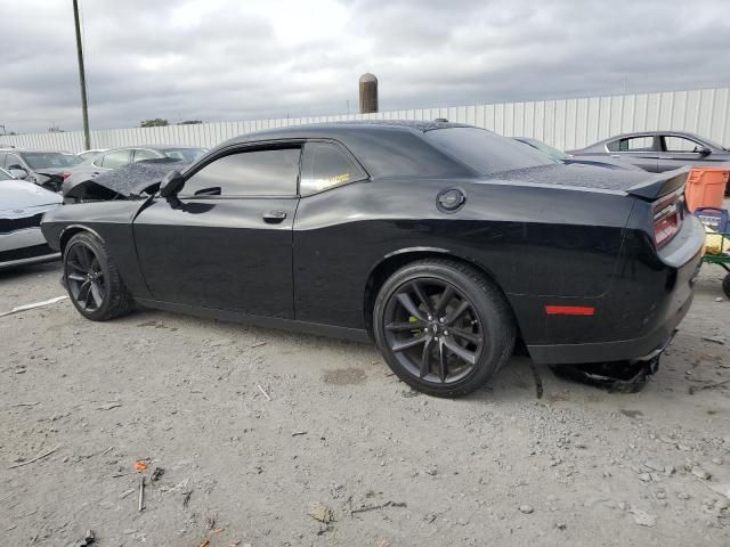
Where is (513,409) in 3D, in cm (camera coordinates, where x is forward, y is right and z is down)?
(284, 76, 70)

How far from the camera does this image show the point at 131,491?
89.4 inches

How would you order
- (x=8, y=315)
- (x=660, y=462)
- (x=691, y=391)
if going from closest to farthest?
(x=660, y=462) < (x=691, y=391) < (x=8, y=315)

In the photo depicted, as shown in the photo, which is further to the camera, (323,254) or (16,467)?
(323,254)

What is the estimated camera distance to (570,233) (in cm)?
246

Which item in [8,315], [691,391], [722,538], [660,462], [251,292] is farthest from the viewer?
[8,315]

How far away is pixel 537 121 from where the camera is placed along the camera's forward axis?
15.5m

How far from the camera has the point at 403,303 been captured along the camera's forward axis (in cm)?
293

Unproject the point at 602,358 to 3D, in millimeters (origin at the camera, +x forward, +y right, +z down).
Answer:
(2609, 1116, 399)

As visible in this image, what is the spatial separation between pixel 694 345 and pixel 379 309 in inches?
82.7

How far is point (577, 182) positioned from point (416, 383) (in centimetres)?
131

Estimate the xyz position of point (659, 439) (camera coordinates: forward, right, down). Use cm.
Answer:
(250, 133, 75)

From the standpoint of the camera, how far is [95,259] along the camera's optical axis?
4391 millimetres

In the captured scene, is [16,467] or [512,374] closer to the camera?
[16,467]

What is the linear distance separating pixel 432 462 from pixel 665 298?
1.25 metres

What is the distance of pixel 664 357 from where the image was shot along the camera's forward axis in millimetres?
3385

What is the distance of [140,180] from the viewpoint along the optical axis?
4.45 m

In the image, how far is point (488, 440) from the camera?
2570mm

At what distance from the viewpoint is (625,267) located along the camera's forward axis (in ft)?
7.89

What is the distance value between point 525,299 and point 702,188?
6602mm

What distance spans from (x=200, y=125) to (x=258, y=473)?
2027 cm

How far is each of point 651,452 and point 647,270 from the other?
79 centimetres

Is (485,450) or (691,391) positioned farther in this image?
(691,391)
